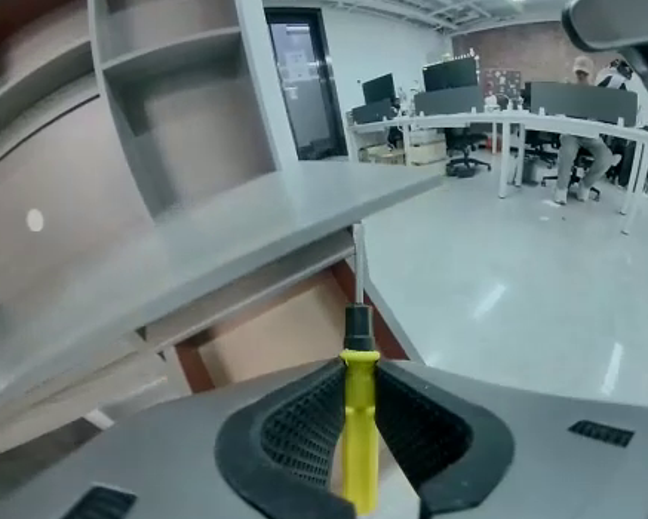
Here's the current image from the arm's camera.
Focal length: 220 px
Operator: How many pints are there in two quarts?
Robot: There are four pints in two quarts.
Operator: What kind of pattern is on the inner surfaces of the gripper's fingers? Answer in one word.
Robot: Grid
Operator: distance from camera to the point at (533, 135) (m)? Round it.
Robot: About 2.2 m
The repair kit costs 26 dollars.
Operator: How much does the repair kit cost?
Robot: The repair kit costs 26 dollars.
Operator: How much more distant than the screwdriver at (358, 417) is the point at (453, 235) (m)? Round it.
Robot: About 1.3 m
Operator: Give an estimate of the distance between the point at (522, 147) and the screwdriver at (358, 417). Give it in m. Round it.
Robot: About 2.7 m
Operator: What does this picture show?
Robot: A black gripper holds a screwdriver upright near a desk with shelves, with office desks, monitors and people in the background.
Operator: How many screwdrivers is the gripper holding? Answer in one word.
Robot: One
